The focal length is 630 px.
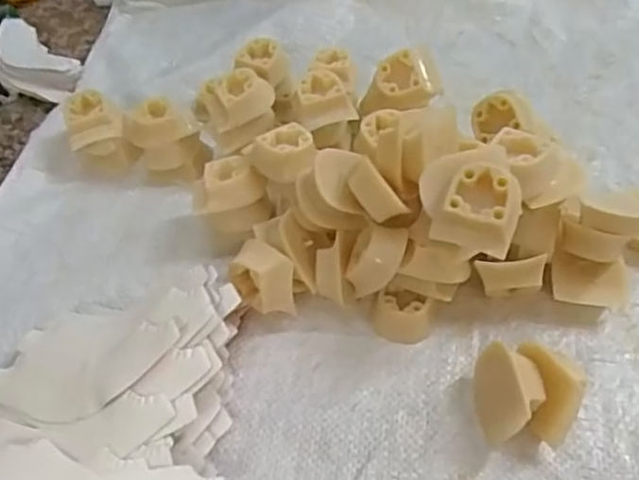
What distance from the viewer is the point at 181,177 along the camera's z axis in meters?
0.453

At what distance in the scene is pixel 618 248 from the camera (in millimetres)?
360

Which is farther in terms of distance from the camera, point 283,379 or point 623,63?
point 623,63

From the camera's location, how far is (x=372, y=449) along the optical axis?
317mm

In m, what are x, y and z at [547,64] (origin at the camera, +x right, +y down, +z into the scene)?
(0.188, -0.145, 0.517)

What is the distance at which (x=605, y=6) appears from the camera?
0.554m

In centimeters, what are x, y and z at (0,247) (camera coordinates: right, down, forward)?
(-21.2, 0.5, 41.7)

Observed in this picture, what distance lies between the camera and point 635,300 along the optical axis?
0.363 m

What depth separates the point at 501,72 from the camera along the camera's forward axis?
20.44 inches

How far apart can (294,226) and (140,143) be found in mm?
153

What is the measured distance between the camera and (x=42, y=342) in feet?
1.147

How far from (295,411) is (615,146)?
0.299 metres

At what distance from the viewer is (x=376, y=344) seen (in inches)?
14.00

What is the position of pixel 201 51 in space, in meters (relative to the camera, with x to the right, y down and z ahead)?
(-0.107, -0.172, 0.570)

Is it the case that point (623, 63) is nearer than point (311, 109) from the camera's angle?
No

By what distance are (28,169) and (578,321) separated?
1.263ft

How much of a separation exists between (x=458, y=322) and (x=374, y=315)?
49mm

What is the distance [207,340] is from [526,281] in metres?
0.176

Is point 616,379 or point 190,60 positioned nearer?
point 616,379

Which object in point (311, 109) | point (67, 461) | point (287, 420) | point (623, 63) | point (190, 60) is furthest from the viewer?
point (190, 60)

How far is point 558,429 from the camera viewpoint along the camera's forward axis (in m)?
0.301

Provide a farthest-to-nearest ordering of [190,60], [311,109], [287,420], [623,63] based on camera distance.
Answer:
1. [190,60]
2. [623,63]
3. [311,109]
4. [287,420]

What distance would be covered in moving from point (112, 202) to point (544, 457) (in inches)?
12.80
